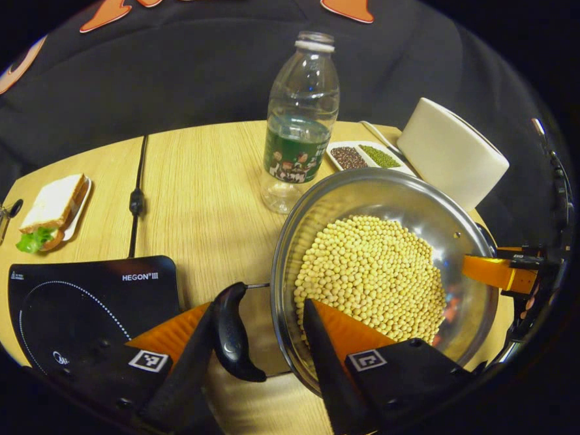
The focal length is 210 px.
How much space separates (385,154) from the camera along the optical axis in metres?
0.386

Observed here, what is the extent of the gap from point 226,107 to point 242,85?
0.068 metres

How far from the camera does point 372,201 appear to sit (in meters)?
0.231

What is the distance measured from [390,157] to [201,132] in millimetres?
388

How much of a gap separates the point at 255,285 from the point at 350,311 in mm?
95

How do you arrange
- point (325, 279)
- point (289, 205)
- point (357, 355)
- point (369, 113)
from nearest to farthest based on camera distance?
point (357, 355) → point (325, 279) → point (289, 205) → point (369, 113)

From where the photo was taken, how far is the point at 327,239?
212mm

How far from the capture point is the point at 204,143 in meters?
0.322

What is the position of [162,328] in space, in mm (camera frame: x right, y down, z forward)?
(-69, 74, 85)

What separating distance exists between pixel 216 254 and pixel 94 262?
0.130 metres

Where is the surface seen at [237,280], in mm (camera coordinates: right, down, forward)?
(-51, 72, 194)

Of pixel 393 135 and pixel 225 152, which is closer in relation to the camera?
pixel 225 152

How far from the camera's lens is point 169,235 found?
208 mm

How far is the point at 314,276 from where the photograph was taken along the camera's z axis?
18.2 centimetres

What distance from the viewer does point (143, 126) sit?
0.300 metres

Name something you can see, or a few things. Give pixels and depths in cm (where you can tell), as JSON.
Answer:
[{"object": "bottle", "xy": [300, 123], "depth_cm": 15.7}, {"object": "pot", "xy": [394, 202], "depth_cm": 23.5}, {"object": "induction cooktop", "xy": [61, 304]}, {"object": "bench", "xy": [204, 173], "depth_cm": 27.8}]

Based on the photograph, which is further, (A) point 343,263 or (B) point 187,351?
(A) point 343,263

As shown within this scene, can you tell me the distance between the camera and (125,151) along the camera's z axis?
0.275 metres
